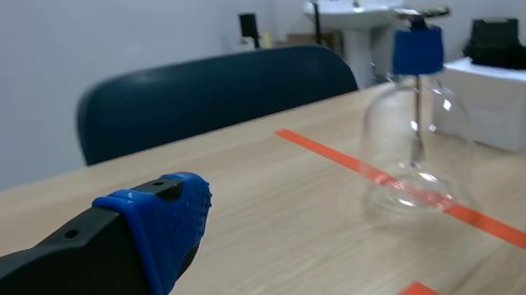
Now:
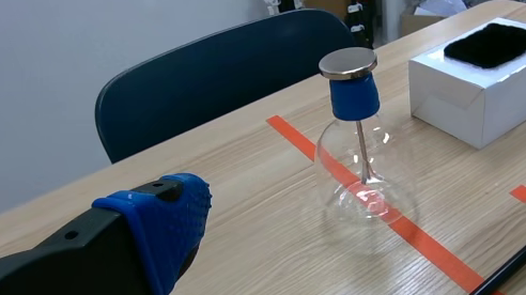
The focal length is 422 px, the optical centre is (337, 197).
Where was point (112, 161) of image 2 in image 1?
[89, 163]
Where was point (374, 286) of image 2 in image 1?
[449, 265]
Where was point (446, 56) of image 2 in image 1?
[474, 63]
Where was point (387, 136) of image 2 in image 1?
[447, 102]
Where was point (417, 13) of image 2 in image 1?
hidden
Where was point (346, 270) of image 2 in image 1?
[409, 251]
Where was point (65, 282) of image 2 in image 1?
on the gripper
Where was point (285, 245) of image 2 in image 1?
[325, 230]
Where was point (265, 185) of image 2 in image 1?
[286, 181]
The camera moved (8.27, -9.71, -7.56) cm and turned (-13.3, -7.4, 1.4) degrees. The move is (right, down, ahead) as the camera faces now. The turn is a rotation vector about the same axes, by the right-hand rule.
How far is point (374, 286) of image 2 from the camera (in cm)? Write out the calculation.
Same point in image 1: (449, 265)
Lens distortion: small
Corrected for the turn = (449, 265) rotated by (13.3, 7.4, -1.4) degrees = (509, 164)
Shift in x = 509 - 374 = 135 px
Pixels from centre = 509 - 337 = 172 px
Depth = (focal length * move right - pixels from centre * move ahead) / shift = (422 * 8.27 - 172 * (-7.56)) / 135 = (3489.94 - (-1300.32)) / 135 = 4790.26 / 135 = 35.5 cm
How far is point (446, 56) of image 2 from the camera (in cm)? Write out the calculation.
Same point in image 1: (474, 63)
Lens distortion: small
Corrected for the turn = (474, 63) rotated by (13.3, 7.4, -1.4) degrees = (553, -72)
Shift in y = -72 - 56 = -128 px
Pixels from centre = -72 - 197 = -269 px
Depth = (focal length * move down - pixels from centre * move ahead) / shift = (422 * (-9.71) - (-269) * (-7.56)) / (-128) = (-4097.62 - 2033.64) / (-128) = -6131.26 / (-128) = 47.9 cm
